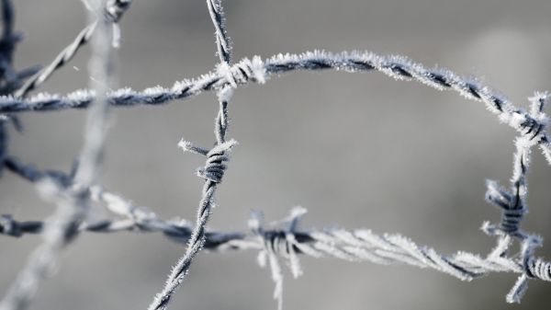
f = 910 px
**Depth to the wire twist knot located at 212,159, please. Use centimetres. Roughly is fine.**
44 cm

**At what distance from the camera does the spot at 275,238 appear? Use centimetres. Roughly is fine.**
48 cm

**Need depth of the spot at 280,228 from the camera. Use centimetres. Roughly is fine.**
48 cm

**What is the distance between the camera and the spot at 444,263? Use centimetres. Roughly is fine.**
45 cm

